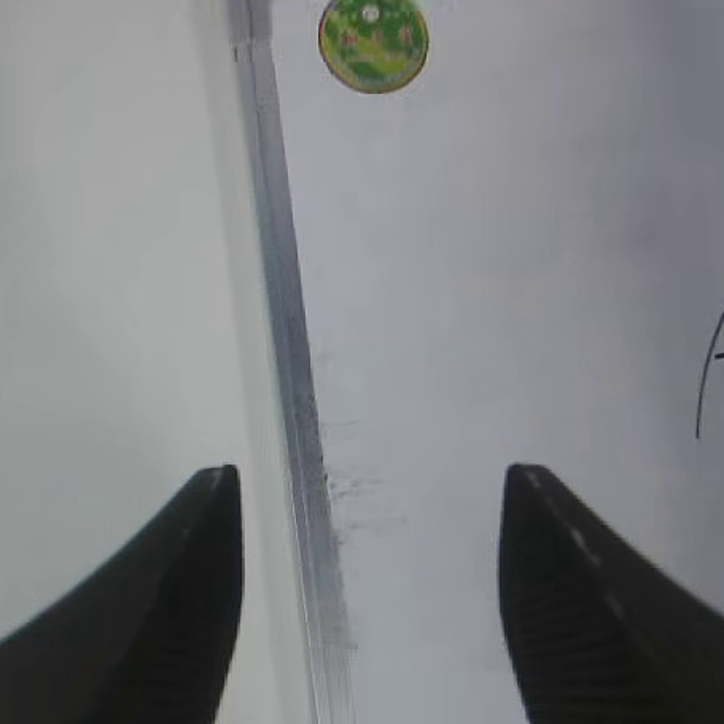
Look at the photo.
[INFO] gripper line to the sticker, vertical (wrist cam): 67 millimeters up.
[INFO] remaining stroke from the jaw tips to the sticker: 309 millimeters.
